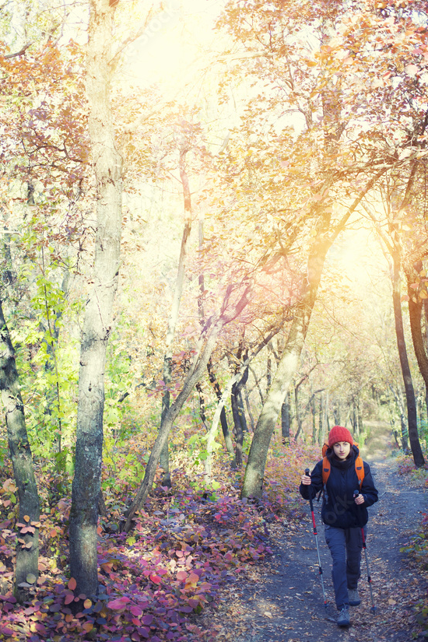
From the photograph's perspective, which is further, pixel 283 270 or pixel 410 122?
pixel 283 270

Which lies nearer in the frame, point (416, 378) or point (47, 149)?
point (47, 149)

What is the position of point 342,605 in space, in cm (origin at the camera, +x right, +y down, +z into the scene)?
(145, 320, 583)

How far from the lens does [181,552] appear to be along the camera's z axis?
22.8 feet

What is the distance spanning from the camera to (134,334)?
67.5 ft

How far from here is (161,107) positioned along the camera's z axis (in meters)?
6.27

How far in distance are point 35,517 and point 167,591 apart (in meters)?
1.85

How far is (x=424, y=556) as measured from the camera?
303 inches

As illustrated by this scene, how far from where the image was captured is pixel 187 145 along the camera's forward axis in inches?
476

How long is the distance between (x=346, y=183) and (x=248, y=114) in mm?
4240

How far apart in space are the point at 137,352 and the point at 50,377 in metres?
11.6

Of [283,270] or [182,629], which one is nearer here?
[182,629]

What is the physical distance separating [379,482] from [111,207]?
19378 mm

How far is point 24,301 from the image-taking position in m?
13.5

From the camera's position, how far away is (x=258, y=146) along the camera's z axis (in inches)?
409

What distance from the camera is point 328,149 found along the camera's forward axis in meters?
8.25

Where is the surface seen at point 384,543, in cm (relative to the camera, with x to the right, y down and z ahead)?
(323, 422, 982)

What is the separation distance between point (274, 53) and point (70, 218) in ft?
18.4

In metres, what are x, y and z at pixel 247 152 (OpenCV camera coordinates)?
(0.66, -3.38, 10.16)

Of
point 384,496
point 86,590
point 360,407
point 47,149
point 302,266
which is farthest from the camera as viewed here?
point 360,407

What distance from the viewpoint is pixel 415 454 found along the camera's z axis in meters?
19.2

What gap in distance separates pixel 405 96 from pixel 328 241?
12.6 feet

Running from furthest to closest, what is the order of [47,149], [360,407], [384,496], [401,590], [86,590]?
[360,407] > [384,496] > [47,149] > [401,590] > [86,590]
